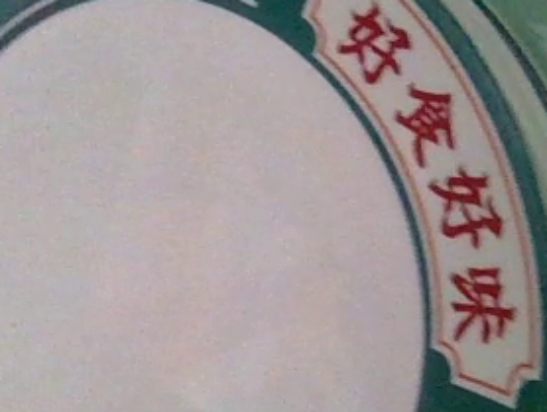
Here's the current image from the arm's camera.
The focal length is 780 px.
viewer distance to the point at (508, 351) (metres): 0.131
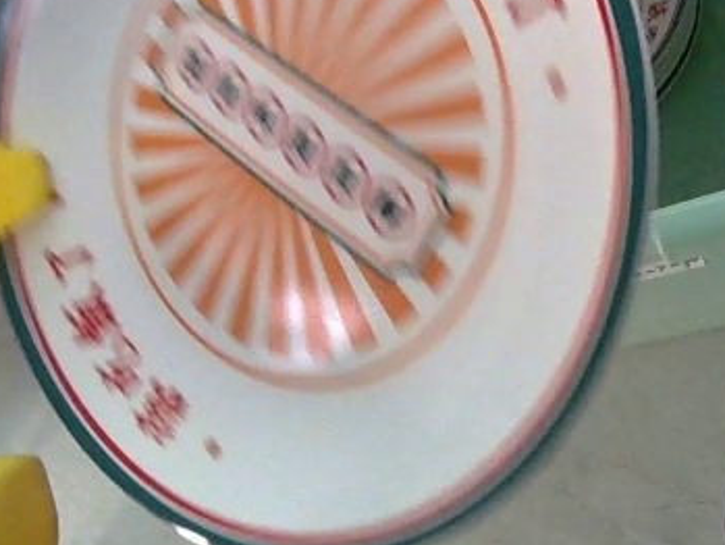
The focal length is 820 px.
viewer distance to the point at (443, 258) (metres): 0.165
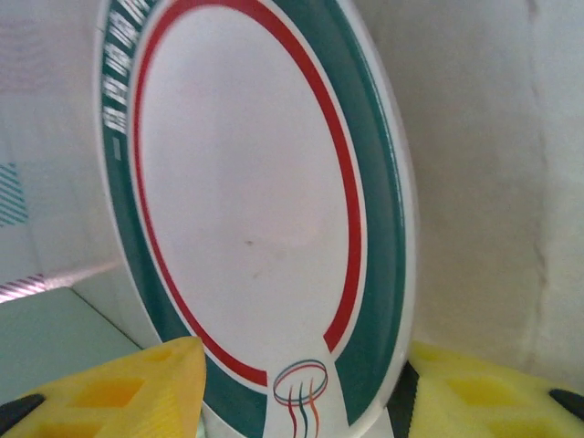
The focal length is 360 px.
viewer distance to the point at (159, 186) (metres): 0.168
